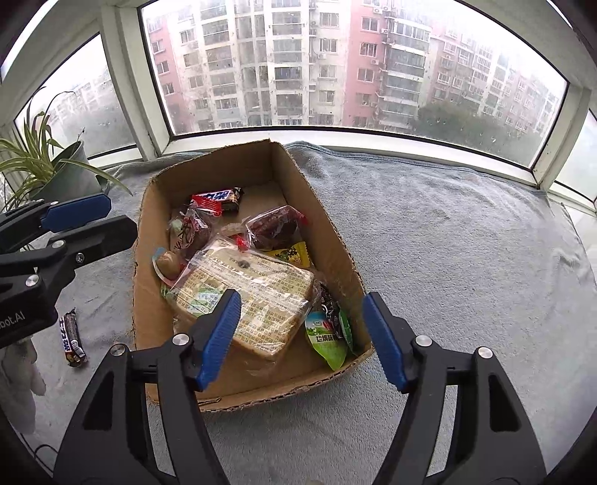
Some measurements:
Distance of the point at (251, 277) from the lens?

It's roughly 17.9 centimetres from the lens.

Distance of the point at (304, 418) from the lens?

It's roughly 14.3 centimetres from the lens.

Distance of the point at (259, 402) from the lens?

It's roughly 10.5 centimetres from the lens.

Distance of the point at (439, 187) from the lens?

It's roughly 30.3 centimetres from the lens.

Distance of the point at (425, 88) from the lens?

It's roughly 27.3 centimetres from the lens.

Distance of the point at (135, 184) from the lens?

It's roughly 32.7 centimetres from the lens.

